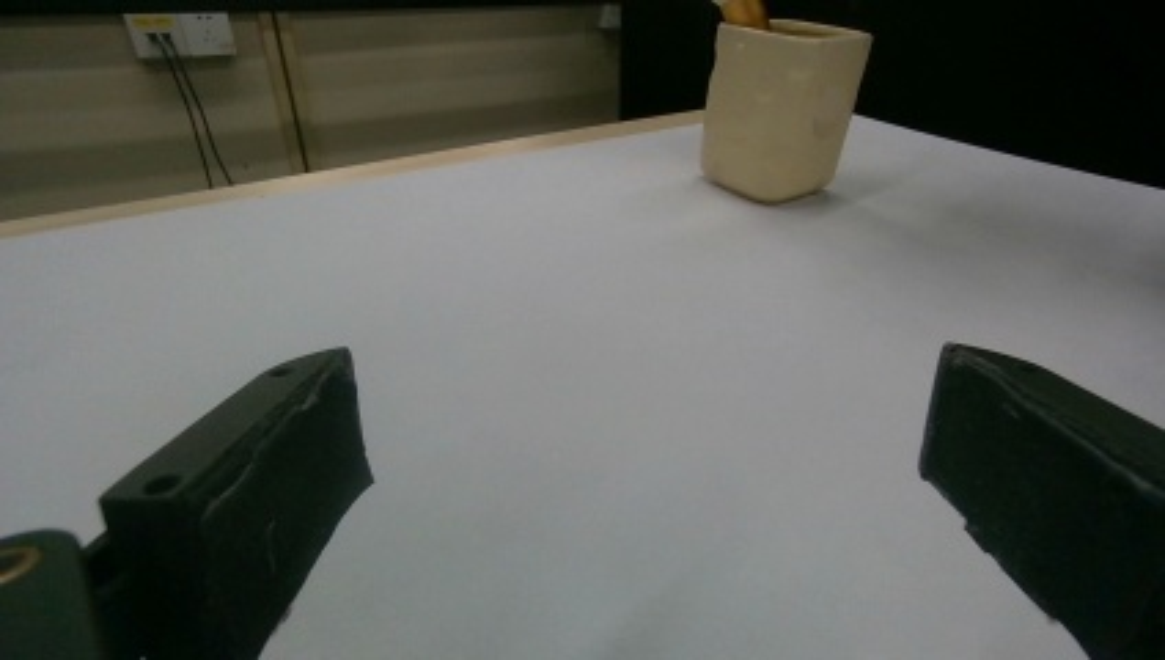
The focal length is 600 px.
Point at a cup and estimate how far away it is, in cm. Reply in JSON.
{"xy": [787, 72], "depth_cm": 37.1}
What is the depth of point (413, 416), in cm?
22.6
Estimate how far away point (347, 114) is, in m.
1.43
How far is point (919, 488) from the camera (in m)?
0.21
